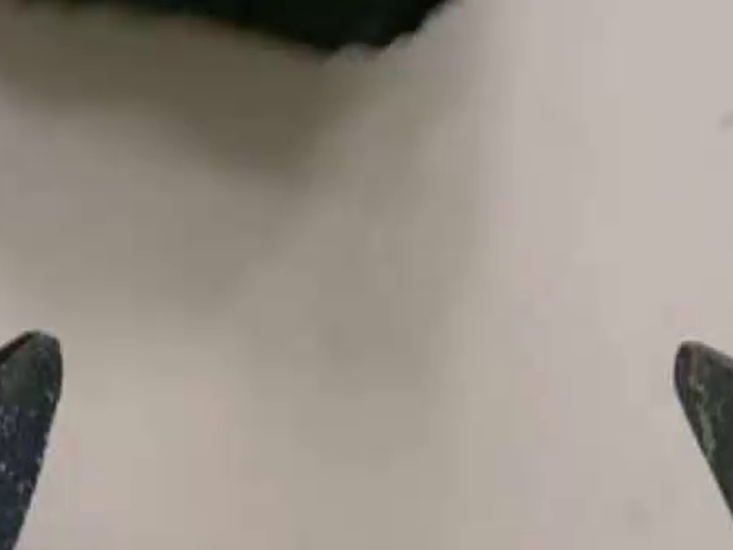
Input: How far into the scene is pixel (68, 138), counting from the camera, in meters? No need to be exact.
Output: Looking through the camera, pixel (68, 138) is about 0.47 meters away.
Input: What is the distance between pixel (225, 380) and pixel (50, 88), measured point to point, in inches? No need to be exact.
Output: The estimated distance from pixel (50, 88) to pixel (225, 380) is 7 inches.
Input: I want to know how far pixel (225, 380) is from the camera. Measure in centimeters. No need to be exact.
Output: The range from the camera to pixel (225, 380) is 52 centimeters.
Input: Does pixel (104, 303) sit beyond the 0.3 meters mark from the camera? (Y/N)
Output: Y
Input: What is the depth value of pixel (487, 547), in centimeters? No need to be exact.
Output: The depth of pixel (487, 547) is 53 centimeters.
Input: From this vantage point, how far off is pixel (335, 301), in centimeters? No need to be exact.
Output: From where the picture was taken, pixel (335, 301) is about 48 centimeters away.
